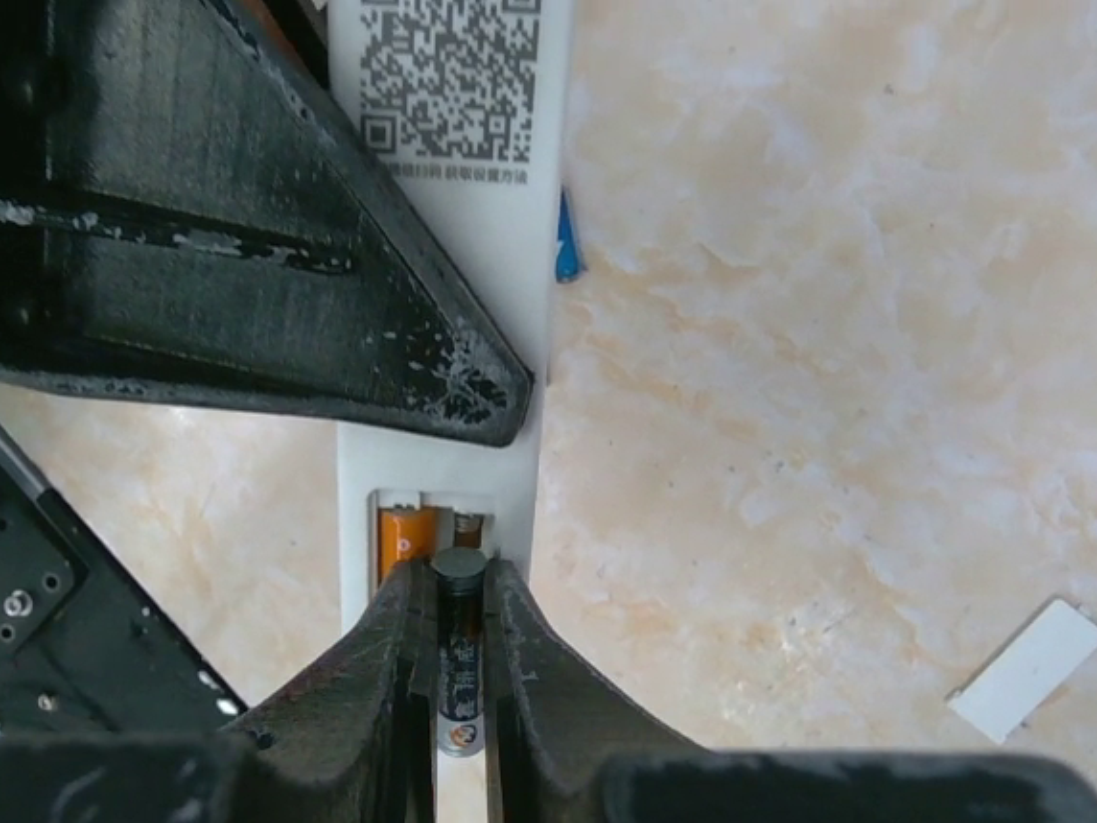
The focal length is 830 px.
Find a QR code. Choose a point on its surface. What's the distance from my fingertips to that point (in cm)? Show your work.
Where the fingertips would meet: pixel (459, 574), depth ≈ 14.9 cm
QR code: pixel (449, 56), depth ≈ 11.6 cm
Ahead = object depth - fingertip depth = 11.6 - 14.9 = -3.3 cm
Right of the fingertips ≈ -0.1 cm
Down from the fingertips ≈ -7.7 cm
Distance = √(ahead² + right² + down²) = √((-3.3)² + (-0.1)² + (-7.7)²) = 8.4 cm
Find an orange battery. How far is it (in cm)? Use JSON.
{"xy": [405, 522], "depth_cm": 14.7}
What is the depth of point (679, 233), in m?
0.349
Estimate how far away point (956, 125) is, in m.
0.324
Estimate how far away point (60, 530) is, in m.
0.426
